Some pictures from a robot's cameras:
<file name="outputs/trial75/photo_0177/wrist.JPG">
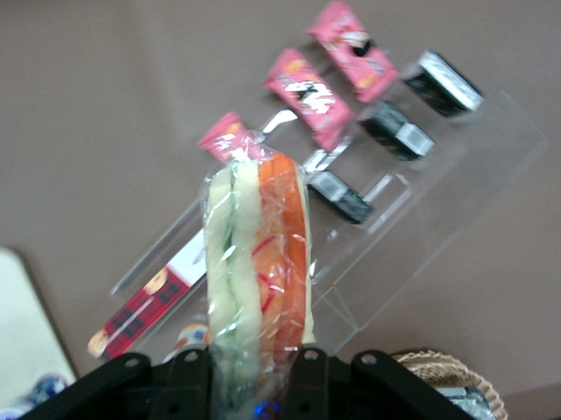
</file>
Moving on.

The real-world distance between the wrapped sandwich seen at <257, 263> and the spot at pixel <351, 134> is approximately 39.5 centimetres.
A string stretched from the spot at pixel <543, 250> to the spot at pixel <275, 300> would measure 56.9 centimetres.
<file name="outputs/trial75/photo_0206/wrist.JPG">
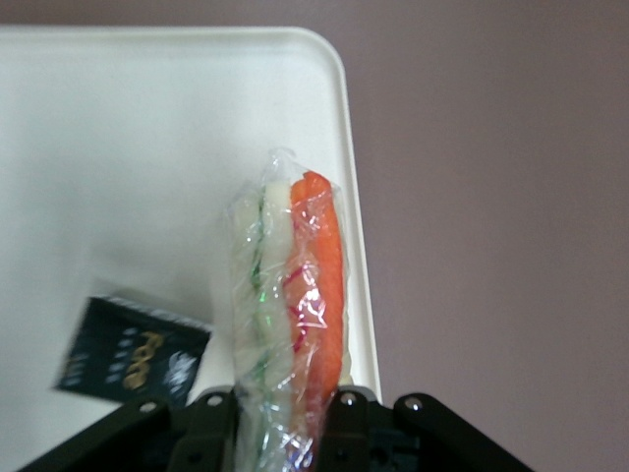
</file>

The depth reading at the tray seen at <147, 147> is 24.8 centimetres.
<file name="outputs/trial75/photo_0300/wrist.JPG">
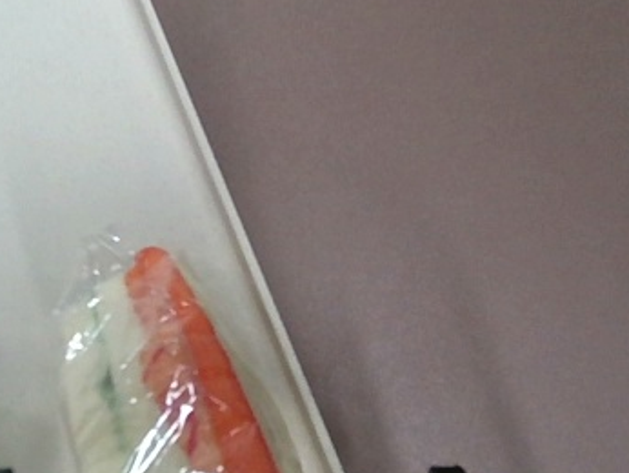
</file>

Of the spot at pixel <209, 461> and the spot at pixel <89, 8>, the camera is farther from the spot at pixel <89, 8>.
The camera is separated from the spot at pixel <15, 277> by 23.3 centimetres.
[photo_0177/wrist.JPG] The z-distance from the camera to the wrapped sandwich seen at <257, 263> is 13.5 centimetres.
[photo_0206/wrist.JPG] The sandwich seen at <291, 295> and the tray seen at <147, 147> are 17.5 centimetres apart.
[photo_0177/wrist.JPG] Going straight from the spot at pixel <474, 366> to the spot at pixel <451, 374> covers 6.9 centimetres.
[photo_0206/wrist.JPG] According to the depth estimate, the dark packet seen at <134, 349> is 21.6 centimetres from the camera.
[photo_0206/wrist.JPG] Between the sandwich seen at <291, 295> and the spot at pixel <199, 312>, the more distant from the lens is the spot at pixel <199, 312>.
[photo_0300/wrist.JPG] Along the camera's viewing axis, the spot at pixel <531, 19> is 26.6 centimetres out.
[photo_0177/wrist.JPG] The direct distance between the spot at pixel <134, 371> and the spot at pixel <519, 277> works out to 59.7 centimetres.
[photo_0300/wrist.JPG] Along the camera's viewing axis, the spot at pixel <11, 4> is 25.0 centimetres out.
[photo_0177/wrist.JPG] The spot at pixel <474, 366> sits 54.1 centimetres from the camera.
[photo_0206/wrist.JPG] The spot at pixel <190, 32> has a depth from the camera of 25.3 centimetres.
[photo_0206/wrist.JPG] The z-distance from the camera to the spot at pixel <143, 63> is 24.9 centimetres.
